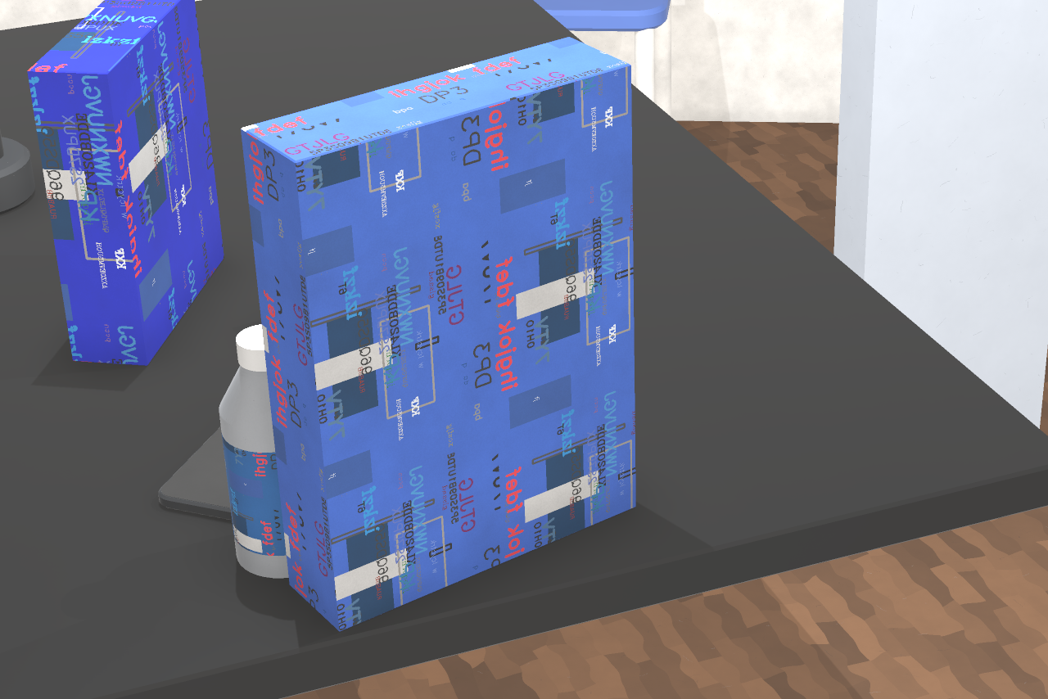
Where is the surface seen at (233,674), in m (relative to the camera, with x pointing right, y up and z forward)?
(-0.152, -0.171, 1.097)

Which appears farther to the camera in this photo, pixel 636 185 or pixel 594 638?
pixel 594 638

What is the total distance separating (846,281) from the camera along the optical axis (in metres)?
1.459

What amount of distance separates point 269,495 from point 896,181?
1415 millimetres

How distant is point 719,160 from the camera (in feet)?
5.417

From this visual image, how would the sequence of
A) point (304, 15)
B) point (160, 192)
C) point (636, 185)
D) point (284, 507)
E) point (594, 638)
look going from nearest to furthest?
point (284, 507) → point (160, 192) → point (636, 185) → point (304, 15) → point (594, 638)

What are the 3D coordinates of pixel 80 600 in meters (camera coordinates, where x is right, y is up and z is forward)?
(-0.244, -0.138, 1.152)

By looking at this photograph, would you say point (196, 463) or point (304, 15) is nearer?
point (196, 463)

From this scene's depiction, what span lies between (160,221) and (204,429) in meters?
0.164

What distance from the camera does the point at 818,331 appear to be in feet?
4.582

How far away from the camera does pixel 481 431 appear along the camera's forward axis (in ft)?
3.680

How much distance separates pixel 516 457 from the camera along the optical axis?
1.144 meters

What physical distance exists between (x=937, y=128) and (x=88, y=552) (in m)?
1.449

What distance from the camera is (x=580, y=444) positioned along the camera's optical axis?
3.835 feet

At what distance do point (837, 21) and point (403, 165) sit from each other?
2680mm

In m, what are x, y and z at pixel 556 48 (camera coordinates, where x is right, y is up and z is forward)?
(0.017, 0.159, 1.107)

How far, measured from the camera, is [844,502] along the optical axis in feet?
3.977

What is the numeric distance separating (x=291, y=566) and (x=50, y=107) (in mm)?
356

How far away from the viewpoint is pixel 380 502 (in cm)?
109.9

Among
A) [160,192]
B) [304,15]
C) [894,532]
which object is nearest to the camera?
[894,532]

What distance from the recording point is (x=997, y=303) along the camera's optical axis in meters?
2.541

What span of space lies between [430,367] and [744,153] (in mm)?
2554

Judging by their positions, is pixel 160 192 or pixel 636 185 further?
pixel 636 185
